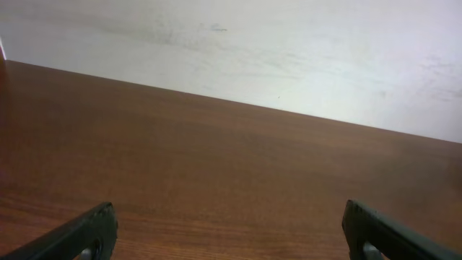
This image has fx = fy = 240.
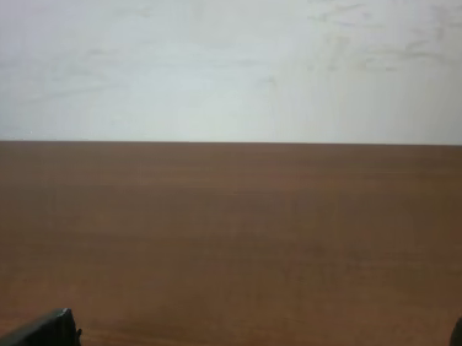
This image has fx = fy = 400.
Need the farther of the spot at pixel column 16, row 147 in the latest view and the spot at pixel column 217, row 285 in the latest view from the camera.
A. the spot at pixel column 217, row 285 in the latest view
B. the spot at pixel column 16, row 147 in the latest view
B
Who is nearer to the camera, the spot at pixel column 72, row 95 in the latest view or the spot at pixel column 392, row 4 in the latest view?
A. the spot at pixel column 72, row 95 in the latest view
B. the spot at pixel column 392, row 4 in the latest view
B
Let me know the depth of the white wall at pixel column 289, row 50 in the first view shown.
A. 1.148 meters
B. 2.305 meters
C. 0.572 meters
C
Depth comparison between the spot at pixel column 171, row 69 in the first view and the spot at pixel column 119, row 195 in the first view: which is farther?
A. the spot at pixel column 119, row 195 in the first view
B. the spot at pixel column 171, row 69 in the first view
B
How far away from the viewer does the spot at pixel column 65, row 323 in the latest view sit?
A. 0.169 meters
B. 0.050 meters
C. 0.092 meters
C
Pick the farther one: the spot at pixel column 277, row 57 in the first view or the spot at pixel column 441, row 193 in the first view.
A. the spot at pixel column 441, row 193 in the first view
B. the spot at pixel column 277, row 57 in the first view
B
